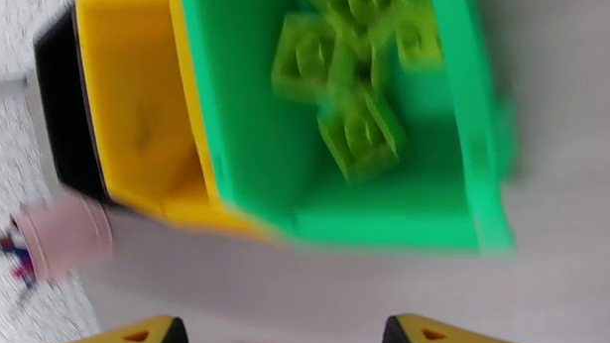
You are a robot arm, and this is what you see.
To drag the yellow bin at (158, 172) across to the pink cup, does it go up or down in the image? Down.
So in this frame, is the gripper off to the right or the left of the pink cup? Right.
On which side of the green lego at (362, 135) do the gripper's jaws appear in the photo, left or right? Left.
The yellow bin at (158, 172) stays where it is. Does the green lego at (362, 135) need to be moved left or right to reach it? Left.
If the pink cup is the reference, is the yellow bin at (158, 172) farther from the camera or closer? Closer.
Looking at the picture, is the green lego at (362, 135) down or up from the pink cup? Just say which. Up.
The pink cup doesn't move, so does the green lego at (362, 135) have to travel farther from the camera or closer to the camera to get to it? Farther.
